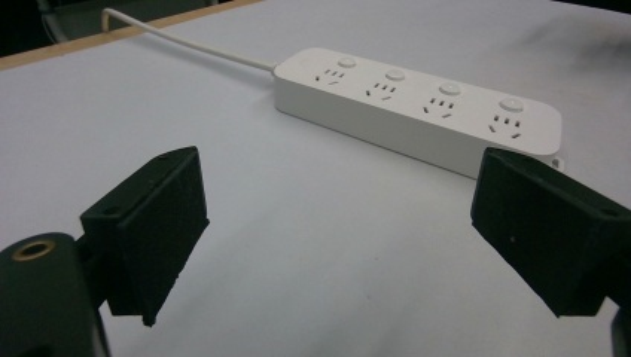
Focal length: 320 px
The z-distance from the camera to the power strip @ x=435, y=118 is 0.21 m.
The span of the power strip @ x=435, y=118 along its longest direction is 0.19 m.
